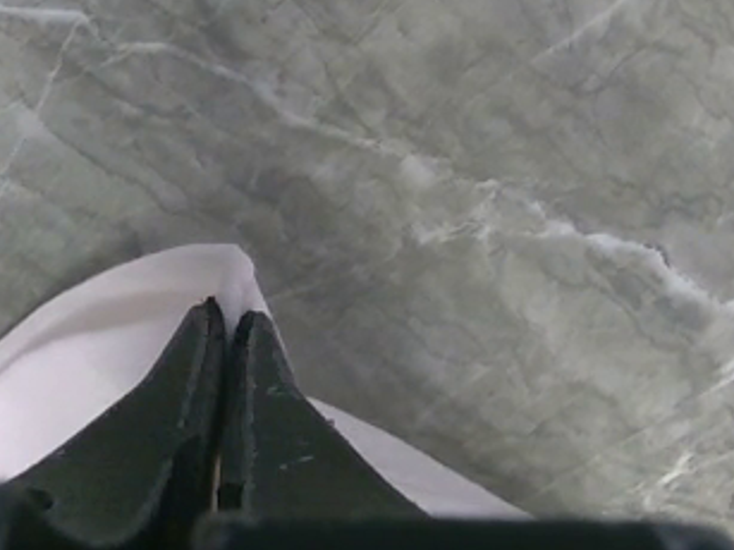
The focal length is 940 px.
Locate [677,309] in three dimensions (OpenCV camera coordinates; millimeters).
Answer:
(71, 8, 223)

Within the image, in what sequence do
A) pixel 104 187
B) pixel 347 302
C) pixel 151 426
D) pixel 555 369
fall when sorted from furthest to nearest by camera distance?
pixel 555 369, pixel 347 302, pixel 104 187, pixel 151 426

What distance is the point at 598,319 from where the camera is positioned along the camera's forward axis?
0.218m

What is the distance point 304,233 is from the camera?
19.0 centimetres

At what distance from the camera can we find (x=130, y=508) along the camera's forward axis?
0.240 ft

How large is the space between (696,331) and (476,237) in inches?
2.46

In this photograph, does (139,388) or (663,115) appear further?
(663,115)

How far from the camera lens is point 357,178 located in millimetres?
189

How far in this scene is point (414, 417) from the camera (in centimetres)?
21.3

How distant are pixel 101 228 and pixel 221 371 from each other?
68mm

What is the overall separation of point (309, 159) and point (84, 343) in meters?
0.057

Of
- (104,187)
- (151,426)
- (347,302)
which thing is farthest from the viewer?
(347,302)

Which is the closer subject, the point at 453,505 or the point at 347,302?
the point at 347,302

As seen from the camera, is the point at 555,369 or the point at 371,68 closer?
the point at 371,68

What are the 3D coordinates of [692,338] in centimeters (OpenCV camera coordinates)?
(7.5, 1.4, 22.7)

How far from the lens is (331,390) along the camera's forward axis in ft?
0.670

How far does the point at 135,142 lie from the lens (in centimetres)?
17.3

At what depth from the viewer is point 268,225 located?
0.187 metres

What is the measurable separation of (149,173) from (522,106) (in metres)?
0.077

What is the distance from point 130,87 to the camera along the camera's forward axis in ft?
0.555

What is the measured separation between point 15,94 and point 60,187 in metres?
0.019

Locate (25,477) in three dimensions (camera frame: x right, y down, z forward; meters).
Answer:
(-0.030, 0.018, 0.081)

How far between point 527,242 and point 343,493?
0.132 meters
